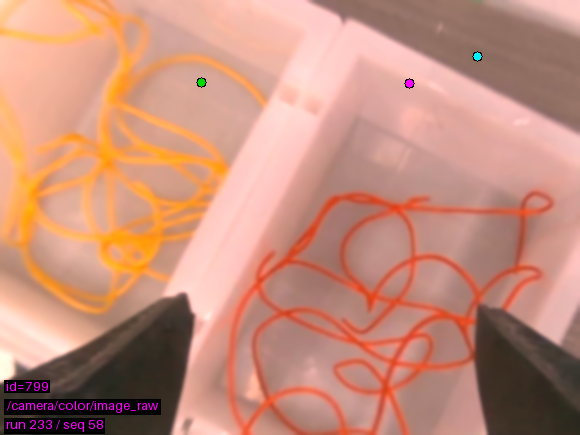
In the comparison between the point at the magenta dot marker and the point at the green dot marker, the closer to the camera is the point at the magenta dot marker.
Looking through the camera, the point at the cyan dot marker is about 307 mm away.
